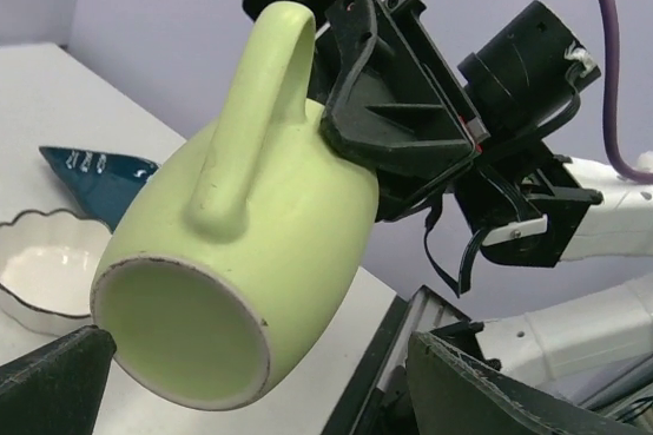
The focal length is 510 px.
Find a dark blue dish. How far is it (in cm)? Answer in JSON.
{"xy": [104, 177], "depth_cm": 62.1}
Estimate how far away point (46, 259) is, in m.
0.510
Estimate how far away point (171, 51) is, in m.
0.809
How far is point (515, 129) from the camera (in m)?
0.291
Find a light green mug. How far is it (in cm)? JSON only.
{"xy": [232, 258], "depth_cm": 13.0}
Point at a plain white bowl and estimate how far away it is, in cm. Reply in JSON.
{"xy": [41, 252], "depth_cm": 51.2}
